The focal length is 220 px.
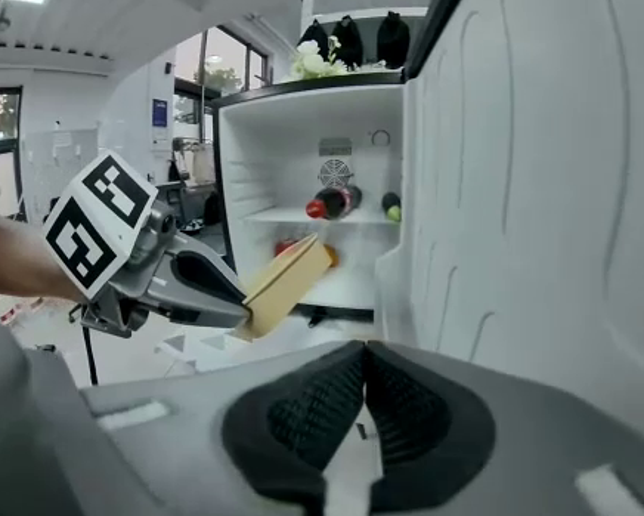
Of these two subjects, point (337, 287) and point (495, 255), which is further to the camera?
point (337, 287)

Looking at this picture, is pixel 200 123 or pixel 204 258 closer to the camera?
pixel 204 258

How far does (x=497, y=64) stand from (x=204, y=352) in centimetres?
58.2

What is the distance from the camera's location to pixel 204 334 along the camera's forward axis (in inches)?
19.15

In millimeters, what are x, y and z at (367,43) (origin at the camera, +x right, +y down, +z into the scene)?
(167, -1011, 759)

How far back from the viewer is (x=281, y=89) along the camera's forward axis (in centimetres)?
34.6

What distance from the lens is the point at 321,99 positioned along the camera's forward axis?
35.7cm

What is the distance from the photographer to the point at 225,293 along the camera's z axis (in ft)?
0.77

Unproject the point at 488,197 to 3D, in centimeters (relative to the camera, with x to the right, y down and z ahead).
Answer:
(9.5, -3.4, 10.3)

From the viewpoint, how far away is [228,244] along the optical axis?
505 mm

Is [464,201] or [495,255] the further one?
[464,201]

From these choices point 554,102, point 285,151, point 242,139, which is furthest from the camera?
point 285,151

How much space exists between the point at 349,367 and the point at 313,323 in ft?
1.31

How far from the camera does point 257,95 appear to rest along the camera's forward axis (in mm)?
362

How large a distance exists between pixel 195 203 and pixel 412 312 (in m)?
4.13

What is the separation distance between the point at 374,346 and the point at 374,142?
0.53 meters

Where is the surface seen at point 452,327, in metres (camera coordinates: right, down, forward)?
(0.103, 0.060, 0.159)

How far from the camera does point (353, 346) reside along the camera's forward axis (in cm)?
10.4

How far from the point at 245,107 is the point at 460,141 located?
418 millimetres

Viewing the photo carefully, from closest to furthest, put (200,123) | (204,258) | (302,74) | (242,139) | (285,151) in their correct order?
(204,258), (302,74), (242,139), (285,151), (200,123)

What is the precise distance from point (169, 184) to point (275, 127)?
3722 millimetres

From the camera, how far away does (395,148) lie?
1.615 ft

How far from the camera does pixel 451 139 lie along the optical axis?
0.483 ft
